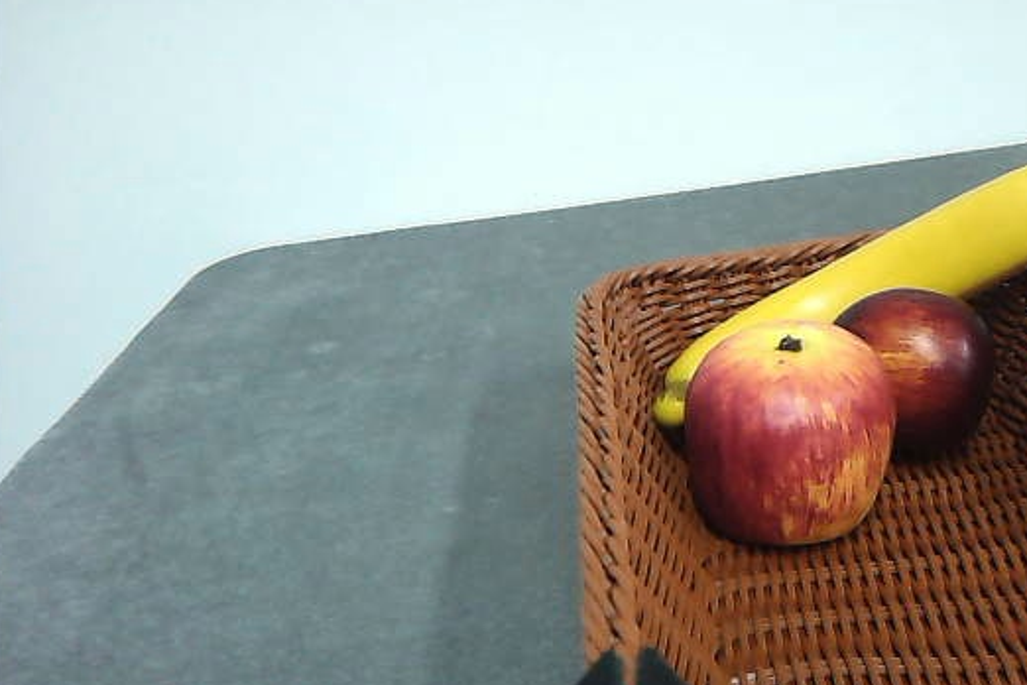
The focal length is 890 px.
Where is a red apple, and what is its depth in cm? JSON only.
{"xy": [789, 432], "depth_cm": 27.0}
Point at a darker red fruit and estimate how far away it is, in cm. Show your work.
Pixel: (933, 363)
Edge pixels: (897, 291), (965, 433)
Span in the image = sqrt((965 - 897)^2 + (433 - 291)^2) = 157 px
True span ≈ 5.7 cm
Depth = focal length * true span / span in the image = 890 * 5.7 / 157 = 32.3 cm
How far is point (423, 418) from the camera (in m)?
0.433
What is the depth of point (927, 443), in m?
0.328
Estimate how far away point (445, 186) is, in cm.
67.5
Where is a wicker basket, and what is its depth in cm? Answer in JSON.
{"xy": [933, 638], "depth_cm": 26.6}
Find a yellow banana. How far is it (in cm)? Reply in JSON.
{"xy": [933, 252], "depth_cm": 34.7}
